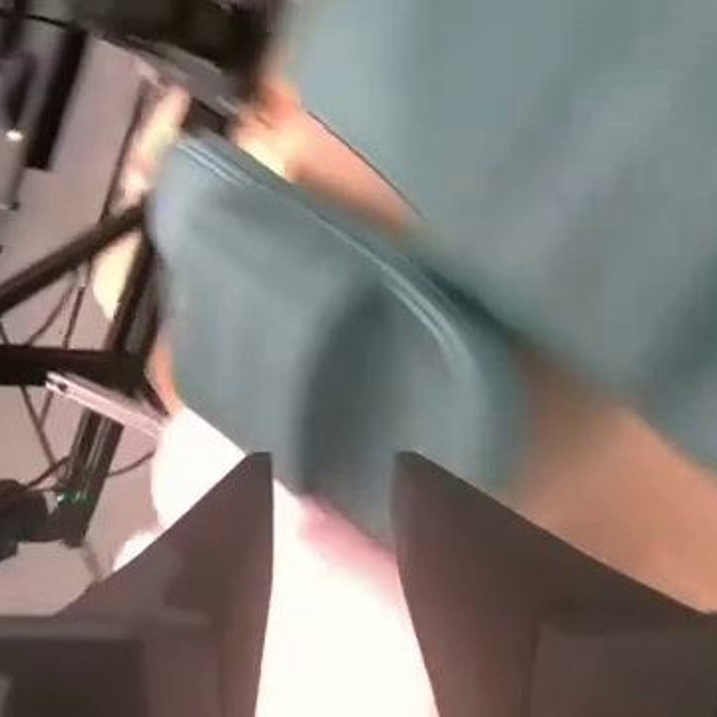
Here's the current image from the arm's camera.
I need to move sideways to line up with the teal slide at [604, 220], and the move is 3.6 inches to the right.
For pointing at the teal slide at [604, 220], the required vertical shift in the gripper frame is up.
